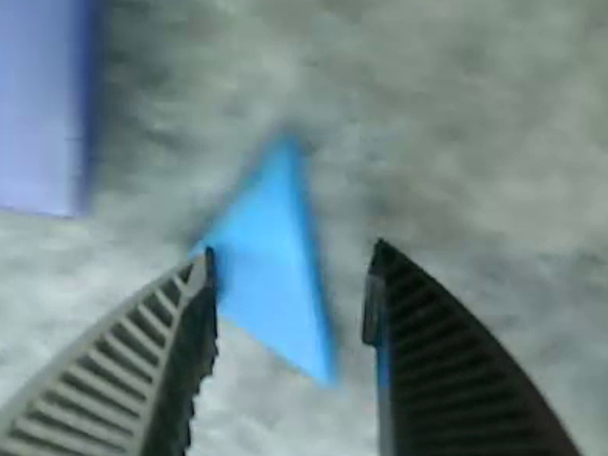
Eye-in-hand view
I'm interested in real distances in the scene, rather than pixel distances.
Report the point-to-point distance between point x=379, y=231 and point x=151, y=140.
42 millimeters.
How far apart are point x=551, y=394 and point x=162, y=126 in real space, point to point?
94 millimeters.
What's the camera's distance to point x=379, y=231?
122 millimeters.
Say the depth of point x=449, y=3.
103 millimeters.
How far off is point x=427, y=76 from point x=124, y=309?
59 millimeters.
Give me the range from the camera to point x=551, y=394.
145 millimeters.
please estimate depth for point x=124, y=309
107 millimeters.
